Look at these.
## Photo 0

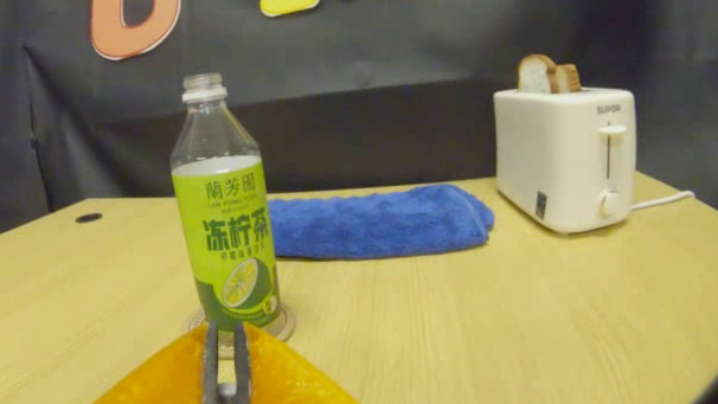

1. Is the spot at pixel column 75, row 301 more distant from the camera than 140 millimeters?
yes
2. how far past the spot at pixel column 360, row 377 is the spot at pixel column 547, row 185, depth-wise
173 millimeters
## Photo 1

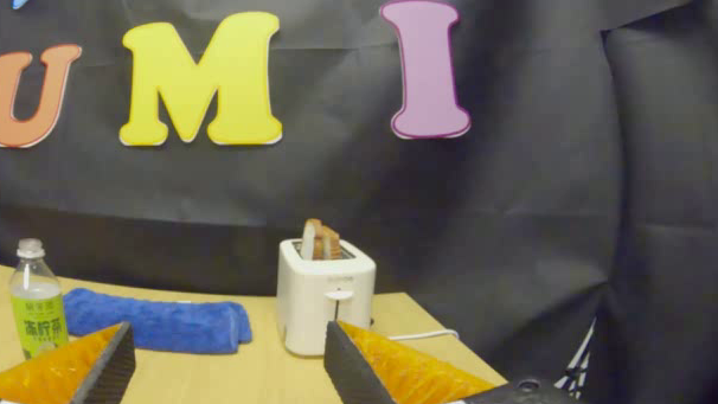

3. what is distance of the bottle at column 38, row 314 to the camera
278 millimeters
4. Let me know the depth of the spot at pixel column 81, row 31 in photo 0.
665 millimeters
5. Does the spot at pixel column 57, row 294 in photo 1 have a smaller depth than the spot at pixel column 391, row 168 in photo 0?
yes
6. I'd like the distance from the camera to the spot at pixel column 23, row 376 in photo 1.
66 millimeters
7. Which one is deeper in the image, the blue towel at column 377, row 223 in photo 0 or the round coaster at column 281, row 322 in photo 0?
the blue towel
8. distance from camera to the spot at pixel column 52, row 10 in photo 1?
643 millimeters
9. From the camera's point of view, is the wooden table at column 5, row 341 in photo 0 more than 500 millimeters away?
no
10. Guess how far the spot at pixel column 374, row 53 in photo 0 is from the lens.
597 millimeters
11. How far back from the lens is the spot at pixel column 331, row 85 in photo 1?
692 millimeters
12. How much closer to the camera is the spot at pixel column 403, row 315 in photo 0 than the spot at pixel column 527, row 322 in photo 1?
417 millimeters
